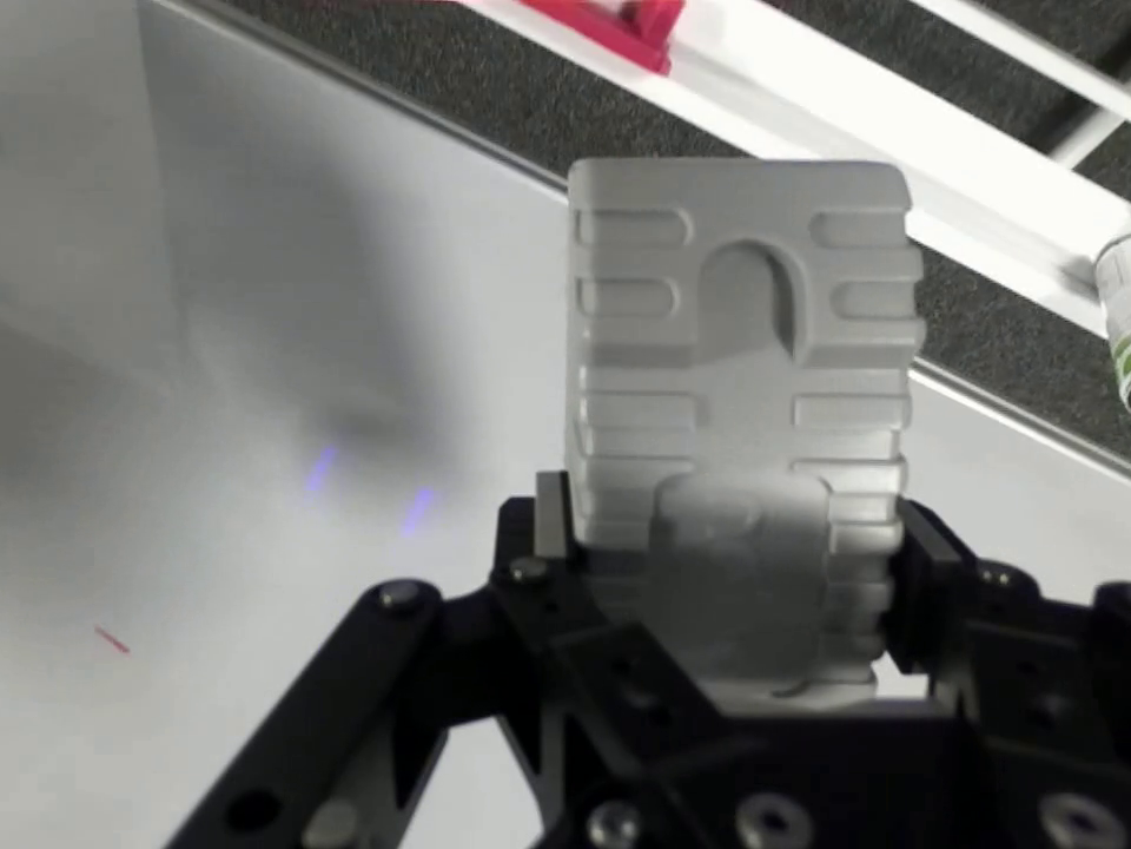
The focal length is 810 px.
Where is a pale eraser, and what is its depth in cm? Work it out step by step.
Location: (742, 388)
Edges: (741, 696), (746, 158)
Span in the image = sqrt((746 - 741)**2 + (696 - 158)**2) = 538 px
Actual span ~ 9.4 cm
Distance from the camera = focal length * actual span / span in the image = 810 * 9.4 / 538 = 14.2 cm
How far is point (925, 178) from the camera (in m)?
0.673
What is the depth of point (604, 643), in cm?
10.0
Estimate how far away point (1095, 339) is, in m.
1.549
